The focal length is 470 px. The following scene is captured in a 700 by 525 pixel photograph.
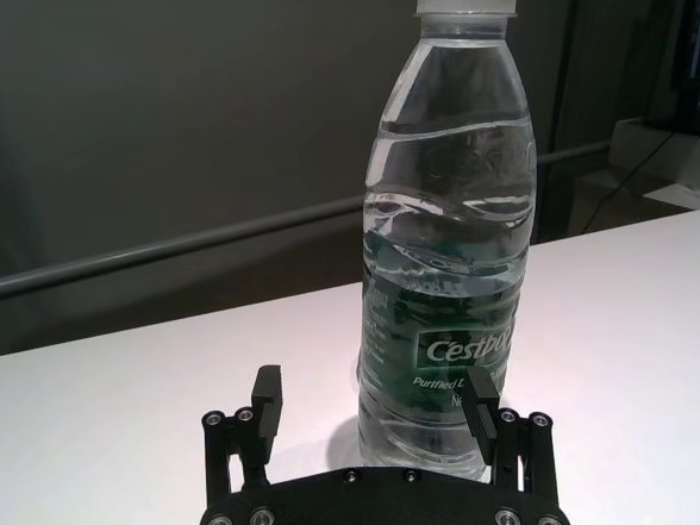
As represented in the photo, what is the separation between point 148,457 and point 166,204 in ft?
1.936

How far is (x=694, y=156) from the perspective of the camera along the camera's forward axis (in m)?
0.891

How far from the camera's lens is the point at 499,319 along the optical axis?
0.529ft

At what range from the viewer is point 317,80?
0.824 metres

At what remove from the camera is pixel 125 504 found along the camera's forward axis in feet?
0.755

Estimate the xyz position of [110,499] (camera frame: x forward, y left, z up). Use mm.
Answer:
(233, 120, -118)

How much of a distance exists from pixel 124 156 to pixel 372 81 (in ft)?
1.515

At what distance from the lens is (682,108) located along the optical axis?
951mm

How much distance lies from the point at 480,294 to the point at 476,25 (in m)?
0.082

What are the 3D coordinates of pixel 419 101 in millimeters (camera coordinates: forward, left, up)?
(139, -21, 48)

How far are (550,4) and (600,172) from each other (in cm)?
40.0

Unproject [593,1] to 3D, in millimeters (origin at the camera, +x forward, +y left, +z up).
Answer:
(1091, -581, 622)

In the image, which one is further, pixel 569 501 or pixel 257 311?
pixel 257 311

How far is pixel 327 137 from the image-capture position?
0.880 metres

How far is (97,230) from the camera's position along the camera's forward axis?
28.90 inches

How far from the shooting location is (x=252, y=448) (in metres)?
0.137

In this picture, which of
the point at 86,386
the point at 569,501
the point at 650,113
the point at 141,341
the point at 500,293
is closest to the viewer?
the point at 500,293

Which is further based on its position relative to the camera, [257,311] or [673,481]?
[257,311]

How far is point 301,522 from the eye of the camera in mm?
96

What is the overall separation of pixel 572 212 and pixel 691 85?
1.078ft

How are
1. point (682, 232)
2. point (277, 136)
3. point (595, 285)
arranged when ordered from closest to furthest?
point (595, 285) < point (682, 232) < point (277, 136)

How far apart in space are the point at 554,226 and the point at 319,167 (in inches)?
30.46

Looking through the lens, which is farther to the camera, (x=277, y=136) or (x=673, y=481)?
(x=277, y=136)
